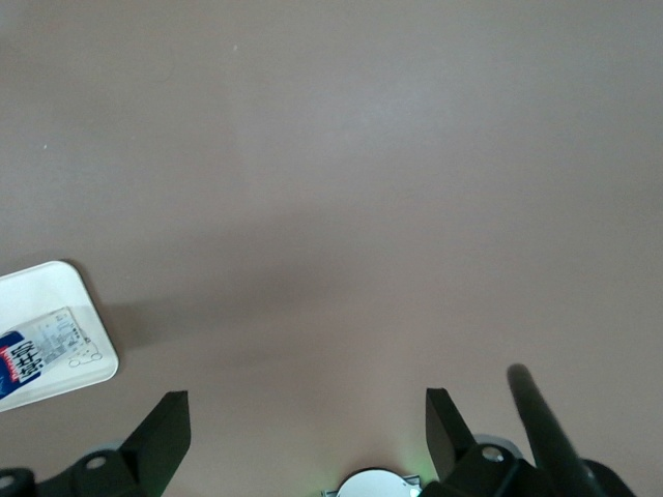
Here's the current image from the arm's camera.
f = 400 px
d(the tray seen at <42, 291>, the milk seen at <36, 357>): 10.7 centimeters
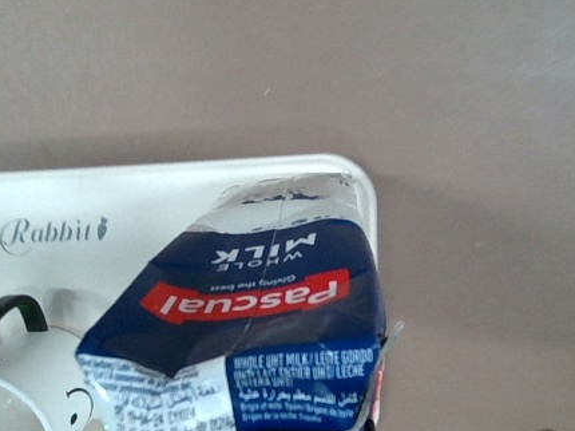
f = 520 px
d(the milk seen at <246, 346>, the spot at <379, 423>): 31.4 centimeters
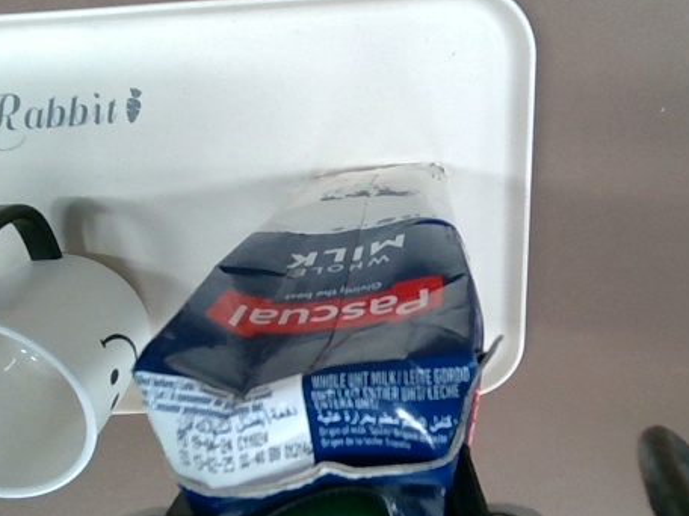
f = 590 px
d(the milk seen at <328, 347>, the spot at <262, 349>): 1.5 centimeters
